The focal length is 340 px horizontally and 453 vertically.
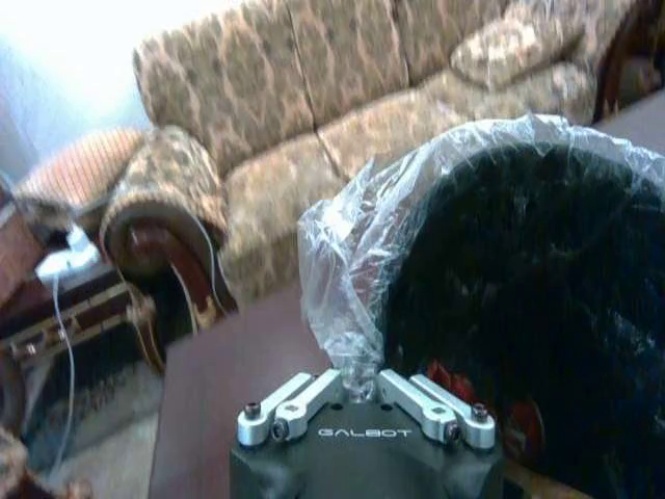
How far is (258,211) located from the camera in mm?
1341

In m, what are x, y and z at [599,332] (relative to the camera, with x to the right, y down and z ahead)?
(0.222, 0.051, 0.284)

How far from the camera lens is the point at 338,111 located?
5.779ft

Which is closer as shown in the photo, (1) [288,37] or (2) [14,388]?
(2) [14,388]

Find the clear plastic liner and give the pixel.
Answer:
[353,261]

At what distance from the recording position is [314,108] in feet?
5.70

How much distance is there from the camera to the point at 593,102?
4.748 feet

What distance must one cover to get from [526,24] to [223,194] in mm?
1530

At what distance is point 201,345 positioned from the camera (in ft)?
2.80

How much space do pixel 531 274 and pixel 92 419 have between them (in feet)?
6.10

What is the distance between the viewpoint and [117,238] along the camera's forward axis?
1175 mm

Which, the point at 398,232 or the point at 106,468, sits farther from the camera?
the point at 106,468

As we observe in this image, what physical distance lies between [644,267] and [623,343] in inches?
2.01

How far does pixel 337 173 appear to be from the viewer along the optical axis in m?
1.41

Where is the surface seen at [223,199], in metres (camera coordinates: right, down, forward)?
(-0.511, -0.179, 1.520)

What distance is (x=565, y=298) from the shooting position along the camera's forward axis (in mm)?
296

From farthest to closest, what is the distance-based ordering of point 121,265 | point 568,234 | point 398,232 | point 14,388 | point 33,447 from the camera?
point 33,447 > point 121,265 > point 14,388 > point 568,234 > point 398,232

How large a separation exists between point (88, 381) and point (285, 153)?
1.21 meters
